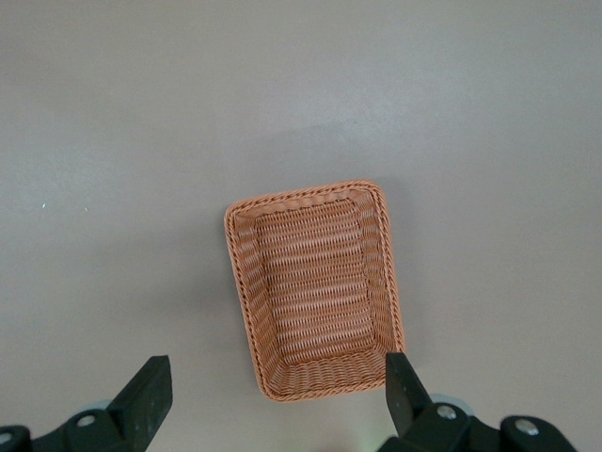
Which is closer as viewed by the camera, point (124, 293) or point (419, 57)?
point (419, 57)

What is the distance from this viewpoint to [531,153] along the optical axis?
22.72 inches

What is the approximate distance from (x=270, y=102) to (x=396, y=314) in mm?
386

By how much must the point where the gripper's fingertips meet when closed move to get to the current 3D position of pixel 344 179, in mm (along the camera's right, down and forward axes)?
(78, -138, 428)

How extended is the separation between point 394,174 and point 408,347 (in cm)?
30.5

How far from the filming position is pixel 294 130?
1.900ft

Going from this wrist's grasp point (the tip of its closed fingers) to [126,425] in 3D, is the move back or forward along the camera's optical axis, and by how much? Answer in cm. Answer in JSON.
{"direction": "back", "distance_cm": 5.1}

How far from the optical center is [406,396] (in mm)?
118

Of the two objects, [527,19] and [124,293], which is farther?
[124,293]

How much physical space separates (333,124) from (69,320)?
0.573 meters

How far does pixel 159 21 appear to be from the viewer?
21.77 inches

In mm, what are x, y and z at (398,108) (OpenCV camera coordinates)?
(149, -186, 570)

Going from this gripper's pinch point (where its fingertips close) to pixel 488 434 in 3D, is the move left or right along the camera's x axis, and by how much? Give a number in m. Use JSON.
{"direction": "right", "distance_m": 0.063}

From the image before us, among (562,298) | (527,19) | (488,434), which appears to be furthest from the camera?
(562,298)

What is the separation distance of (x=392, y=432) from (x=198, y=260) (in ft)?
1.551

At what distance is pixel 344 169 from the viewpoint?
0.589 m

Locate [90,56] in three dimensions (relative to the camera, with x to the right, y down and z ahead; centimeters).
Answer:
(-33.3, -26.7, 56.4)

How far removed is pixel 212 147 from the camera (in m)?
0.586

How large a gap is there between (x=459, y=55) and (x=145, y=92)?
49.2cm

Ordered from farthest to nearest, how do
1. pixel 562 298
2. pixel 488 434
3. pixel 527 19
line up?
pixel 562 298 > pixel 527 19 > pixel 488 434

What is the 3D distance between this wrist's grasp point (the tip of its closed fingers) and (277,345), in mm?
499

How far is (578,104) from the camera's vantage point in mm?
562

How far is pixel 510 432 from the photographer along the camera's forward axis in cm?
9.5

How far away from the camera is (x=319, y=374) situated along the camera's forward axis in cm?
62.3

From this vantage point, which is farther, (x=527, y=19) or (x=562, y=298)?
(x=562, y=298)

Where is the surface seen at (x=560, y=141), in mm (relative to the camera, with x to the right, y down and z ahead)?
(408, -136, 573)

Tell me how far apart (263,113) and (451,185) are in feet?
1.059
